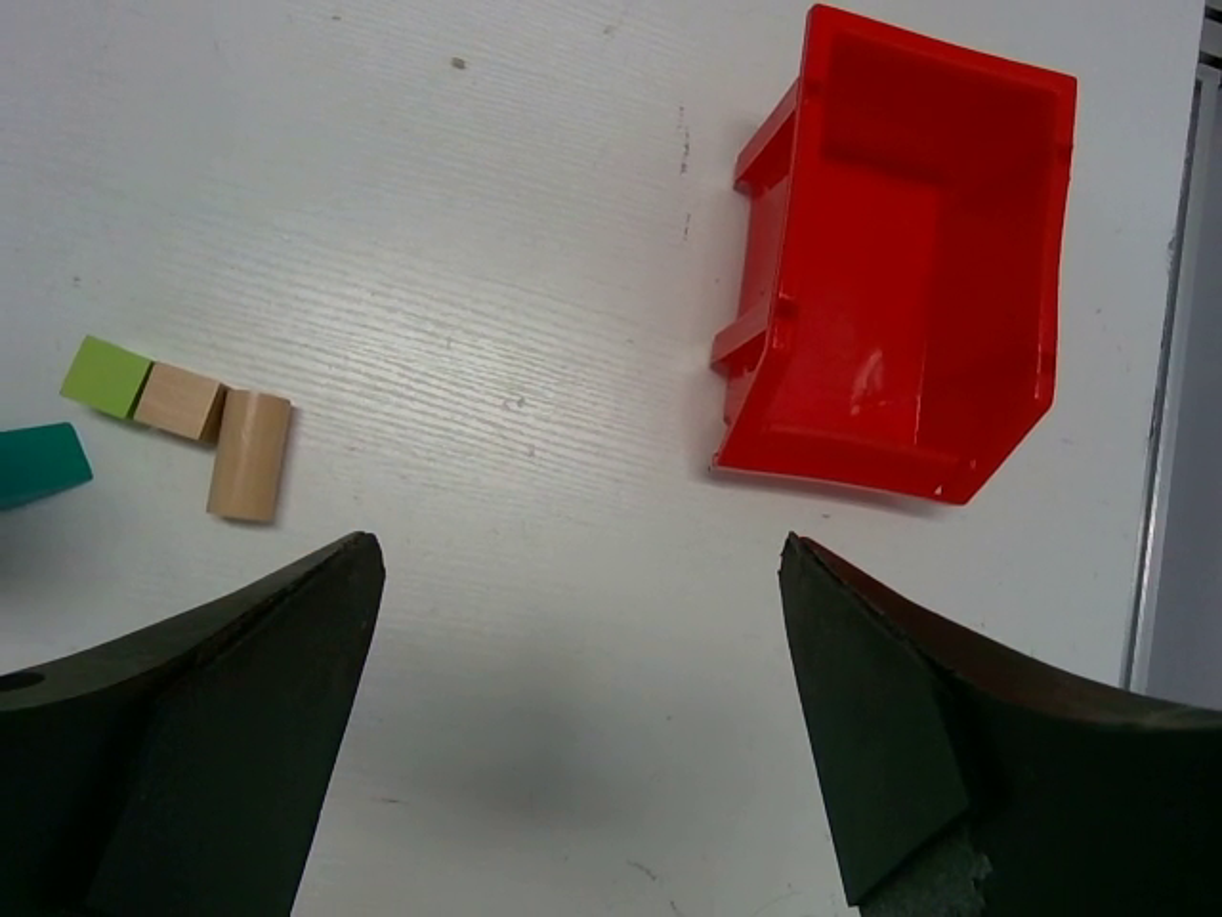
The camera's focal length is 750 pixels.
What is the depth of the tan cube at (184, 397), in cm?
28.8
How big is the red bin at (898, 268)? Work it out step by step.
Actual span ≈ 18.3 cm
Edge pixels: (867, 490), (926, 37)
Span in pixels = √((926 − 867)² + (490 − 37)²) = 457 px
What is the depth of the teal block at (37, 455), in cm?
29.3
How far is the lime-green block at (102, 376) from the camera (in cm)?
27.1
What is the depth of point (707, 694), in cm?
34.1
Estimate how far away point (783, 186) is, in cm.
33.3
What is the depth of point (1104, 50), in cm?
40.3
